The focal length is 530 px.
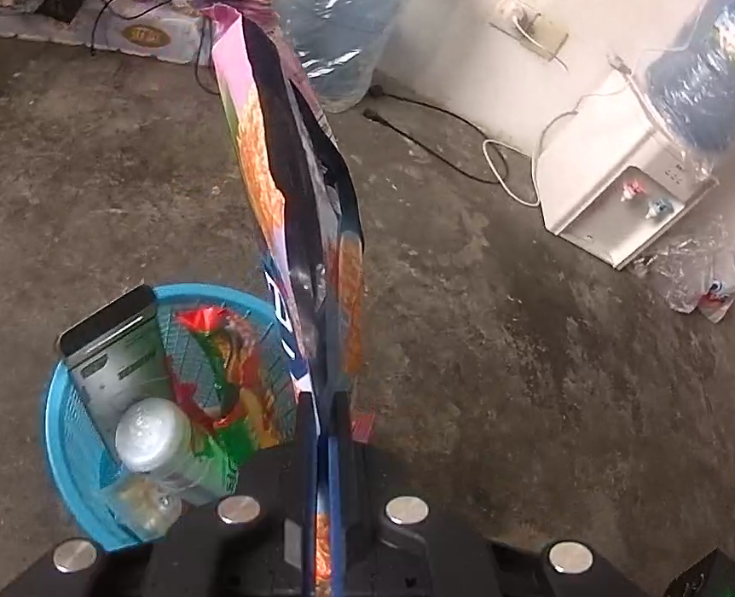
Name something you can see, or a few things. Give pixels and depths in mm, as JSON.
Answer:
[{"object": "grey box", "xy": [115, 361], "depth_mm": 352}, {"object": "bottle", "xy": [160, 446], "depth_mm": 369}]

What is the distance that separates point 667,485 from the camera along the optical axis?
0.922 meters

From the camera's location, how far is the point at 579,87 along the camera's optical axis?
3.789 ft

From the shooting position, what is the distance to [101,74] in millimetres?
815

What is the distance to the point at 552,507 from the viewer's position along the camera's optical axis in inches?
30.23

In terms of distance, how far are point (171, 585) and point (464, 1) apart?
1240 millimetres

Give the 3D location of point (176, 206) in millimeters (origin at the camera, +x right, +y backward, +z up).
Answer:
(-288, -745, 138)

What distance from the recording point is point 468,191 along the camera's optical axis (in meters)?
1.105

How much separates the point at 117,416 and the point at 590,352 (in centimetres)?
91.2

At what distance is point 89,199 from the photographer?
68.1 centimetres

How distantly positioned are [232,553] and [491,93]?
131.2 centimetres

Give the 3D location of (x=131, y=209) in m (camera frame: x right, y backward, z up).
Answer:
(-0.345, -0.706, 0.130)

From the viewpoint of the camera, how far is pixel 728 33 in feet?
2.471

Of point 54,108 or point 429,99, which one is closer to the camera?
point 54,108

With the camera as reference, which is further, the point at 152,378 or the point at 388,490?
the point at 152,378

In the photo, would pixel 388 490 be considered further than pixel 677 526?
No

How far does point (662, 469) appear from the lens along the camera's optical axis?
0.939 m

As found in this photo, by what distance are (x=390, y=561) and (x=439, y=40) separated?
4.104 ft
